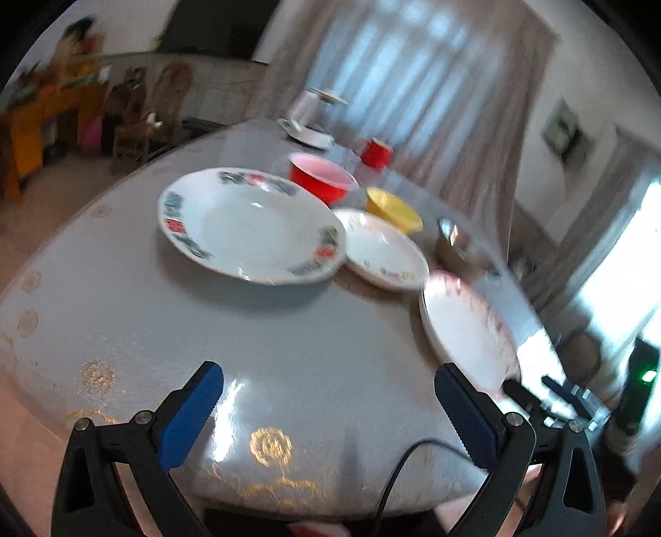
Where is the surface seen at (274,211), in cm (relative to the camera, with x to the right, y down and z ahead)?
(-7.2, -10.1, 31.8)

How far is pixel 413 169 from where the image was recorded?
1829 millimetres

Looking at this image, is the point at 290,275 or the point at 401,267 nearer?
the point at 290,275

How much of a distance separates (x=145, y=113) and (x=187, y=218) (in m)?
2.47

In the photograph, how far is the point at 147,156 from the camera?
4.705 ft

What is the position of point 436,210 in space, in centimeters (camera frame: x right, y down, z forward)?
(36.1, -26.3, 77.1)

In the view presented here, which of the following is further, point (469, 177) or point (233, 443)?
point (469, 177)

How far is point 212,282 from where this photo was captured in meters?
0.21

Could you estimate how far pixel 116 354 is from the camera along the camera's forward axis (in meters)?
0.13

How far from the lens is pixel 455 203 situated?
1783mm

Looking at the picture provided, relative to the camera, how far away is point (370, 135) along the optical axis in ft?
5.57

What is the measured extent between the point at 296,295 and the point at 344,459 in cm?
15.4

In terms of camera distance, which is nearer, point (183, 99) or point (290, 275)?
point (290, 275)

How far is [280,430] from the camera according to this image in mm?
152

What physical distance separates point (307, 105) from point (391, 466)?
771mm

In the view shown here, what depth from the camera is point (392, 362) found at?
23.8 centimetres

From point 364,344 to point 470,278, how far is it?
1.089 ft

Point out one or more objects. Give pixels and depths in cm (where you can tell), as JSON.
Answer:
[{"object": "yellow bowl", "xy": [395, 207]}, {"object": "red bowl", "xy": [322, 179]}, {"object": "smaller white plate", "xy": [384, 249], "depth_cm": 37.0}, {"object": "steel bowl", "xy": [459, 248]}]
